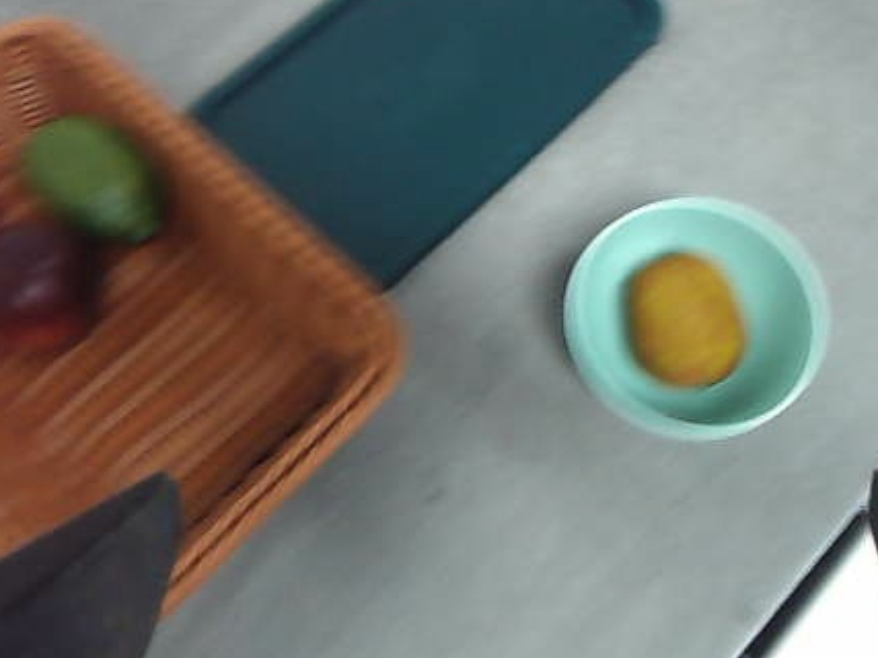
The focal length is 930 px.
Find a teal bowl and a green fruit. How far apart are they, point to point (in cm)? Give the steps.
Teal bowl: pixel (772, 274), depth ≈ 47.7 cm
Green fruit: pixel (83, 165), depth ≈ 46.6 cm
Gap across the image ≈ 35.0 cm
Depth gap = 47.7 - 46.6 = 1.1 cm
Distance = √(gap across the image² + depth gap²) = √(35.0² + 1.1²) = 35.0 cm
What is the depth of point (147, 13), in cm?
58.0
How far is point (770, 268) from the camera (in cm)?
47.8
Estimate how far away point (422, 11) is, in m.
0.577
